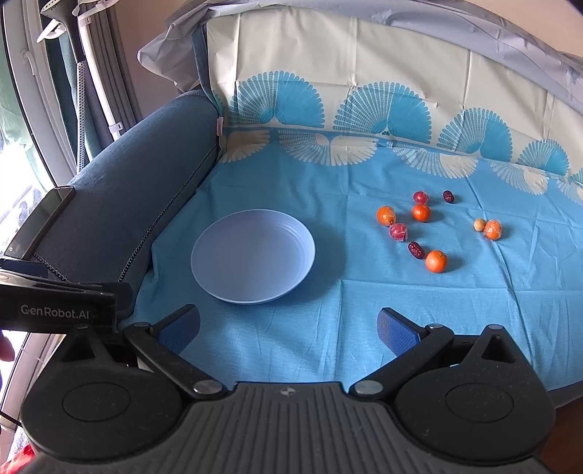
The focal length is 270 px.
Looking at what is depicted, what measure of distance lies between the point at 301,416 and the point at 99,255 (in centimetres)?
40.0

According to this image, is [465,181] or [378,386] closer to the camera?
[378,386]

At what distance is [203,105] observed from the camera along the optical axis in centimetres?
64.8

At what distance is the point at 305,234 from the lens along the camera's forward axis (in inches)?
17.80

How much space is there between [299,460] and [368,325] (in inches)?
13.52

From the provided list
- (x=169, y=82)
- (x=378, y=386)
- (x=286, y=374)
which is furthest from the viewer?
(x=169, y=82)

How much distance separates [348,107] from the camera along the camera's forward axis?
0.64 meters

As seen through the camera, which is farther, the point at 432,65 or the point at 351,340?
the point at 432,65

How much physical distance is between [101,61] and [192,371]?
111.1 centimetres

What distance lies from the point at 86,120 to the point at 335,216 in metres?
0.85

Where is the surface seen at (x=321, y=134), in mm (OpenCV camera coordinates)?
(89, -301, 704)

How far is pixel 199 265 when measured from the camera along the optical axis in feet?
1.37

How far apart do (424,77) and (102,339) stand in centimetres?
79.2

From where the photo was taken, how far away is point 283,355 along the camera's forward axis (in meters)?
0.33

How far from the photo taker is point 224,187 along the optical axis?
594 millimetres

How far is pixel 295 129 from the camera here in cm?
70.7

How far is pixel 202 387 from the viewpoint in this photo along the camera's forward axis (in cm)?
5.7

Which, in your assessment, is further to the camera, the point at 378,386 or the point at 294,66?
the point at 294,66

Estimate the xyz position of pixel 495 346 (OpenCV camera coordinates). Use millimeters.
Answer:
(73, 36, 72)

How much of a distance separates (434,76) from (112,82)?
1.08 m

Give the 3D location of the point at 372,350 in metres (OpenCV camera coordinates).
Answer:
(0.109, 0.139, 0.328)

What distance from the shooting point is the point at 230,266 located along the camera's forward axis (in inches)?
16.90

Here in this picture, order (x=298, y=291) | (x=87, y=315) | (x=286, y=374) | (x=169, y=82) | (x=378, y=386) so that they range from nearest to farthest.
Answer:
(x=378, y=386), (x=87, y=315), (x=286, y=374), (x=298, y=291), (x=169, y=82)
